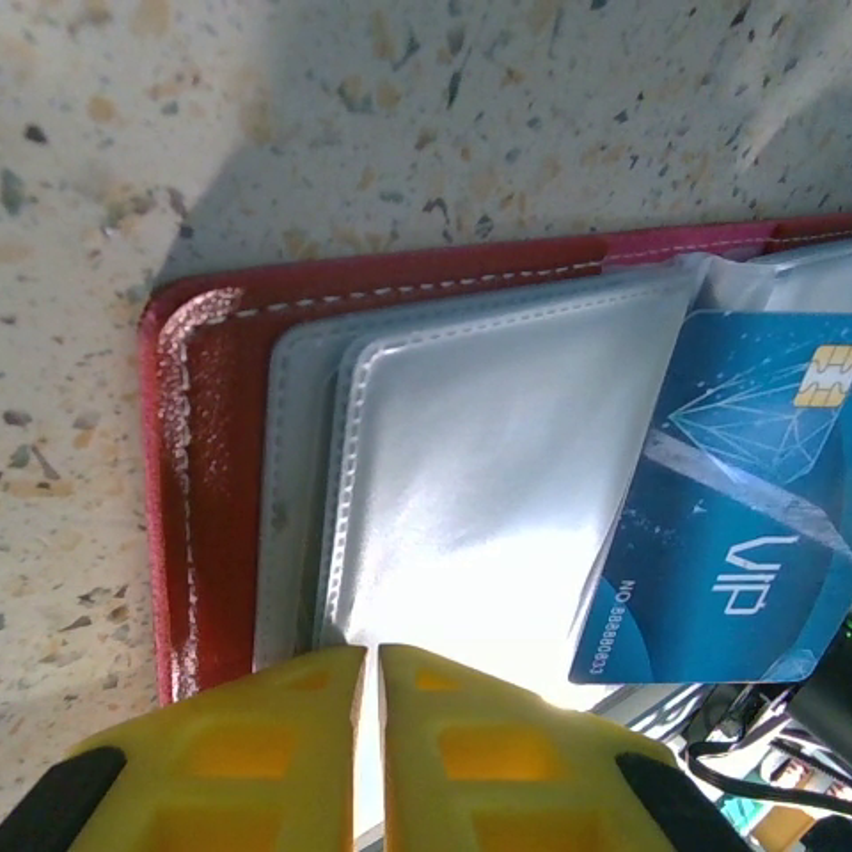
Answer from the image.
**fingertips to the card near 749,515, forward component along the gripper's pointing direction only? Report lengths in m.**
0.033 m

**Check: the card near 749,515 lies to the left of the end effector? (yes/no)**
no

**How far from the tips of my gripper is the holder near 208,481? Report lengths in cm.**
4.2 cm

